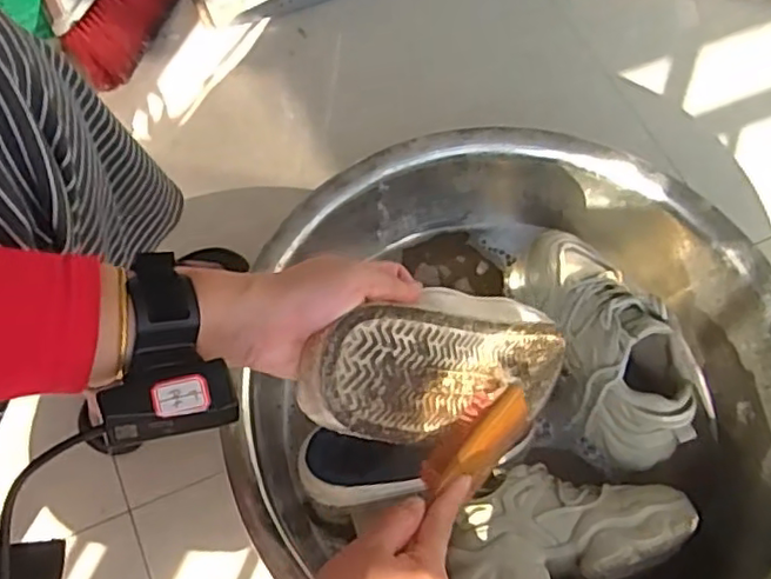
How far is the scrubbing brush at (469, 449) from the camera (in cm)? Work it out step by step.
Edge pixels: (525, 398), (427, 496)
Physical size parallel to the image plane ~ 9.5 cm
Apparent size = sqrt((525 - 427)**2 + (496 - 398)**2) = 139 px
Focal length ~ 710 px
Depth = focal length * physical size / apparent size = 710 * 9.5 / 139 = 48.5 cm
